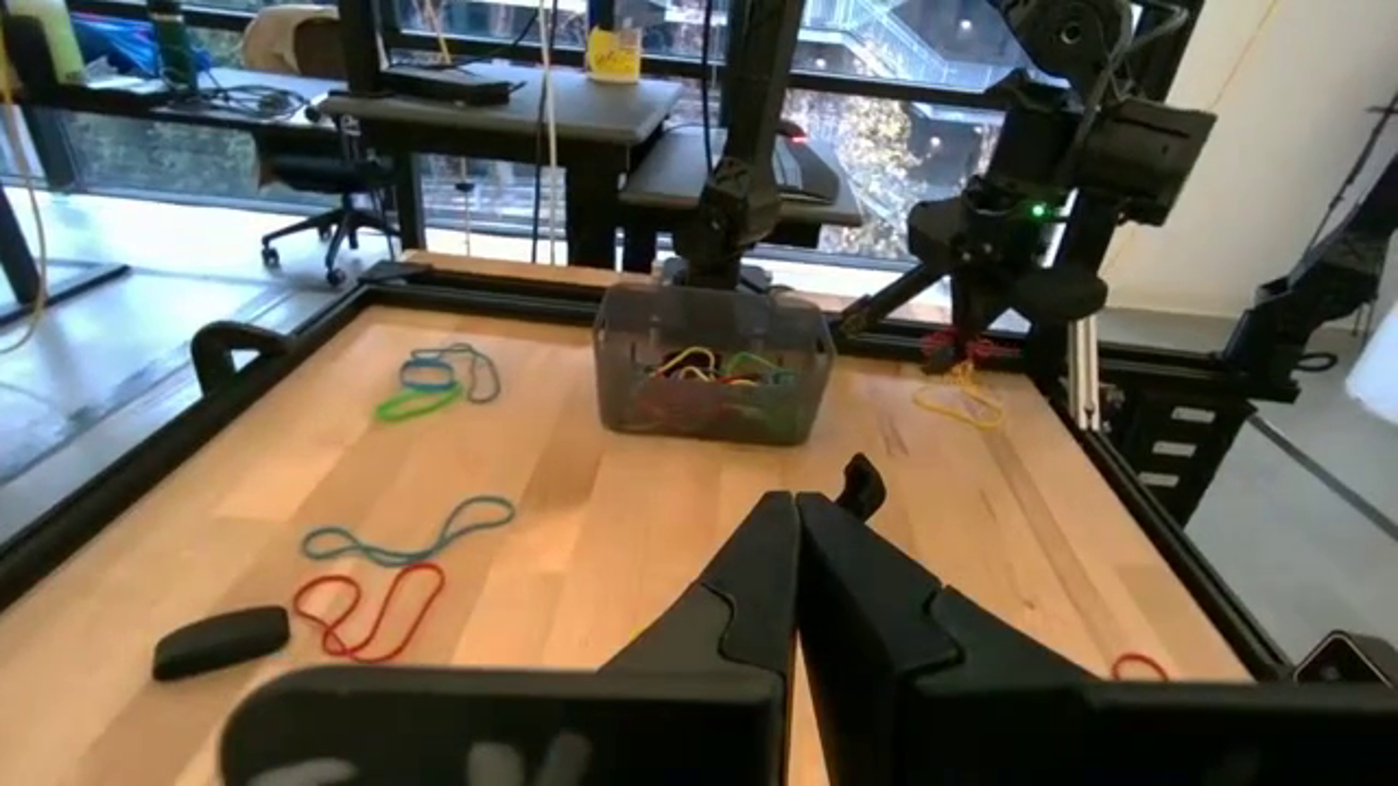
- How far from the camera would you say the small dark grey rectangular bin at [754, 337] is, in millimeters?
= 670
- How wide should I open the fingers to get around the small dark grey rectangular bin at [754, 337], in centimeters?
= 18
